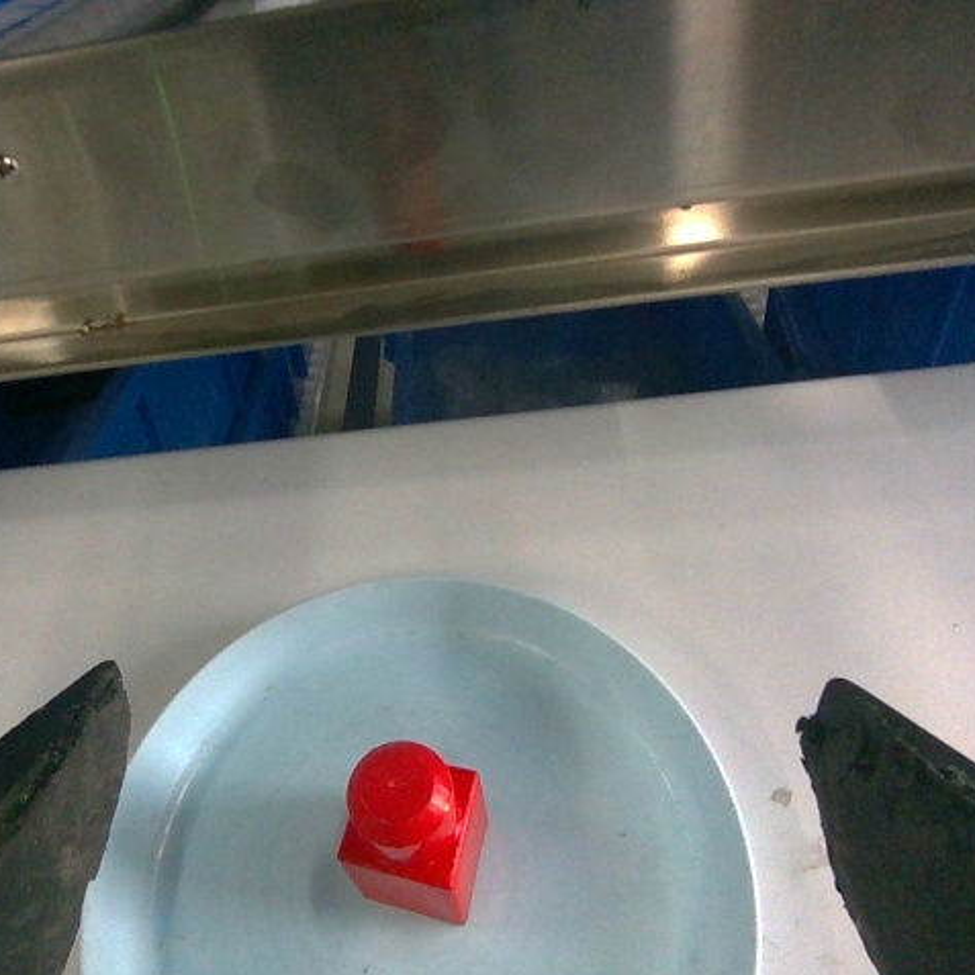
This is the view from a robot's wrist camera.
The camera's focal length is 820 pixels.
If I wanted my jaws lined up with the shiny red block seen at (413, 830), how far would I slide sideways? [inches] Return JSON. Use signs: + is right.
=> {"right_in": -0.2}
Left of the end effector or right of it, where's the pale blue round plate seen at (624, 716)? Return JSON.
=> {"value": "right"}
What is the depth gap between the gripper fingertips and the pale blue round plate seen at (624, 716), along the approach direction only? [inches] Return JSON.
=> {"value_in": 4.3}
Where does the shiny red block seen at (413, 830) lie vertically with respect to the gripper's line of approach, according to the wrist camera? [inches] Return JSON. Use signs: + is down.
=> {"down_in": 3.5}
